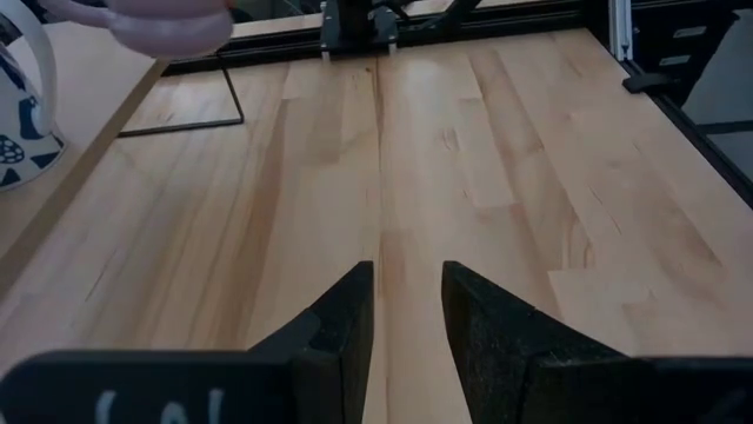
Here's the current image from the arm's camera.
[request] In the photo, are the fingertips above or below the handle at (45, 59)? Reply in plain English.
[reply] In the photo, the fingertips are below the handle at (45, 59).
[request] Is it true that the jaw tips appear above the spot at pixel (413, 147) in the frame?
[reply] No.
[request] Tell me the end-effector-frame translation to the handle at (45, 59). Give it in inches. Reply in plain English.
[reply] You'd move 8.0 inches left, 2.6 inches up and 5.4 inches forward.
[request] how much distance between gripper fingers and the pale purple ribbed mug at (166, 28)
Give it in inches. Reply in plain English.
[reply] About 10.5 inches from the pale purple ribbed mug at (166, 28).
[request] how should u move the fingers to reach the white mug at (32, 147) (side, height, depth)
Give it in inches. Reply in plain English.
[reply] Travel 8.8 inches left, 0.6 inches up and 5.2 inches forward.
